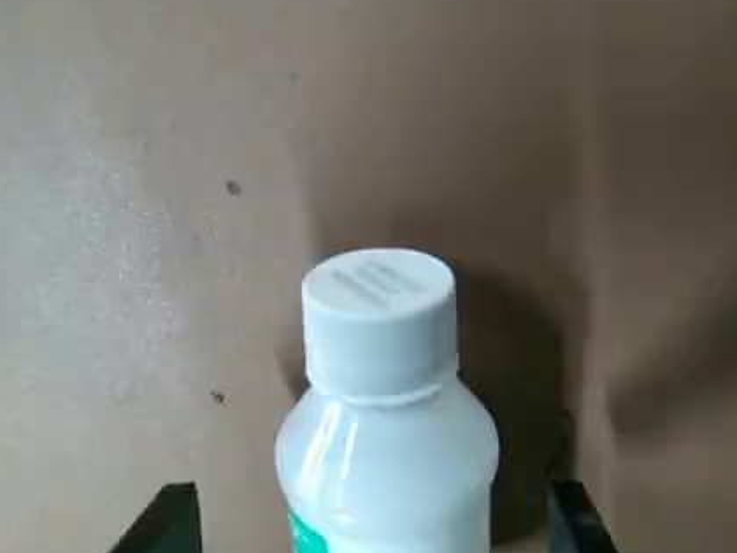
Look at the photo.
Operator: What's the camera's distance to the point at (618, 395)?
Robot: Looks like 152 mm.
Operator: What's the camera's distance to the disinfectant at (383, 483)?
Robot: Looks like 124 mm.
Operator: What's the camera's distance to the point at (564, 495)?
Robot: Looks like 130 mm.
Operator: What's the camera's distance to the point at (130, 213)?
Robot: Looks like 153 mm.
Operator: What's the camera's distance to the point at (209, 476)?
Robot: Looks like 185 mm.
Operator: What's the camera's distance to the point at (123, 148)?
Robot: Looks like 146 mm.
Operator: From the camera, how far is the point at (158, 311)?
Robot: Looks like 164 mm.
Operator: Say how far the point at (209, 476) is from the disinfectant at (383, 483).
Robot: 77 mm
